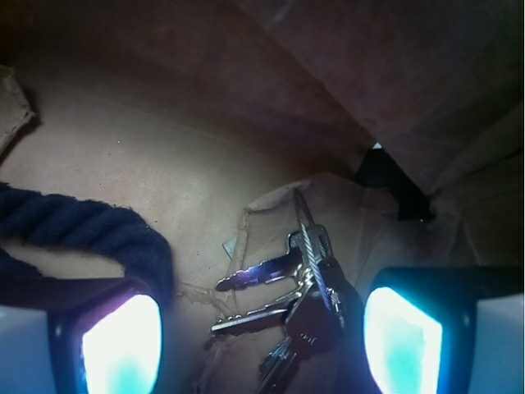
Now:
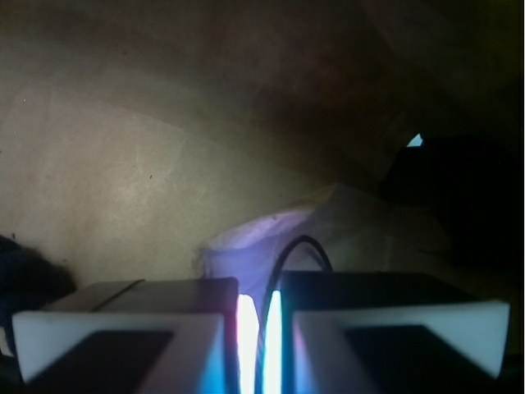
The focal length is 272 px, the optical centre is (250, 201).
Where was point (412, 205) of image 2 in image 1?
[376, 185]
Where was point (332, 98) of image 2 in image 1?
[322, 118]
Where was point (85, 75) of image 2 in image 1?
[164, 106]
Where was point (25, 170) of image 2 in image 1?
[128, 165]
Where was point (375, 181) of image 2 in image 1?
[352, 172]
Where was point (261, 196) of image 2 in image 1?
[277, 182]
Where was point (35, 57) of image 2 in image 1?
[129, 93]
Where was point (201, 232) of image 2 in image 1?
[240, 205]
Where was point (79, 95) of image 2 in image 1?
[161, 118]
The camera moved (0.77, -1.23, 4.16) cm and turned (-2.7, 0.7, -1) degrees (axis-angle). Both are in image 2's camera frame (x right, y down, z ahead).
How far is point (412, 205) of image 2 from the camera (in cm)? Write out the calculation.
Match in image 1: (376, 185)
Lens distortion: small
With the camera's turn undone = (376, 185) rotated by (2.7, -0.7, 1) degrees = (373, 174)
Parallax in x = 373 - 412 = -39 px
Pixels from centre = 373 - 250 = 123 px
Depth = (focal length * move right - pixels from centre * move ahead) / parallax = (272 * 0.77 - 123 * 4.16) / (-39) = (209.44 - 511.68) / (-39) = -302.24 / (-39) = 7.7 cm
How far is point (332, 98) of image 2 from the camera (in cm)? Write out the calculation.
Match in image 1: (322, 118)
Lens distortion: small
With the camera's turn undone = (322, 118) rotated by (2.7, -0.7, 1) degrees = (321, 105)
Parallax in x = 321 - 332 = -11 px
Pixels from centre = 321 - 250 = 71 px
Depth = (focal length * move right - pixels from centre * move ahead) / parallax = (272 * 0.77 - 71 * 4.16) / (-11) = (209.44 - 295.36) / (-11) = -85.92 / (-11) = 7.8 cm
